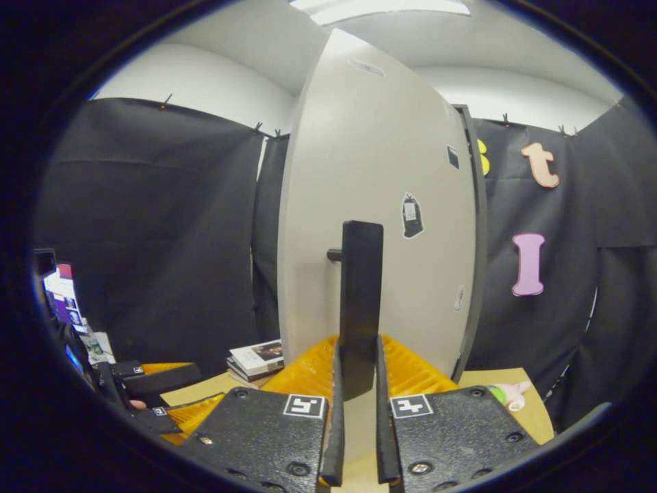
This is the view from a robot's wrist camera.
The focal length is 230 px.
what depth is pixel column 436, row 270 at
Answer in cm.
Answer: 21.9cm
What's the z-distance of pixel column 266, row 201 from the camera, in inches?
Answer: 32.5in
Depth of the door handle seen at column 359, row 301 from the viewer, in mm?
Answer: 121mm
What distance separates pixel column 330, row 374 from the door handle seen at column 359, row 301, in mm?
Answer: 50mm
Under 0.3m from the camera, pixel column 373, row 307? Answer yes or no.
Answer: yes
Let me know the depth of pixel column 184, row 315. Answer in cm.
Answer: 58.2cm
